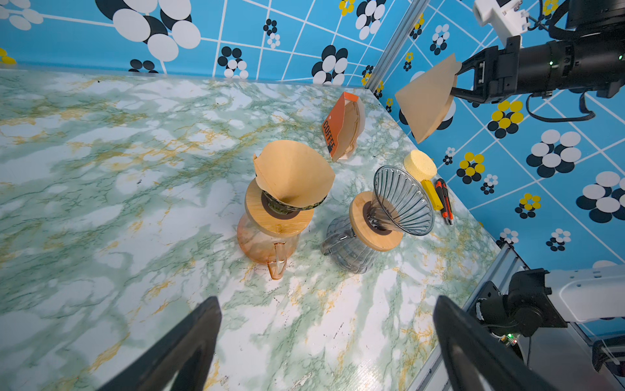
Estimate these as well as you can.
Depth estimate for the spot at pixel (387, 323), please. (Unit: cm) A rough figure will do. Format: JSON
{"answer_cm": 39}
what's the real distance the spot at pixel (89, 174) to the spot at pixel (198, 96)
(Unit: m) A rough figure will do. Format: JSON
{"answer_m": 0.25}
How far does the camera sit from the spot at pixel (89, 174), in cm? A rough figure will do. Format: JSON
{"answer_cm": 32}
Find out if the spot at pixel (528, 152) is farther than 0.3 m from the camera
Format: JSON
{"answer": true}
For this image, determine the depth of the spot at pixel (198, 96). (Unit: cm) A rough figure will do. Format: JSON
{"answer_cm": 50}
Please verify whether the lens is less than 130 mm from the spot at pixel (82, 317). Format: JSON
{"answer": false}
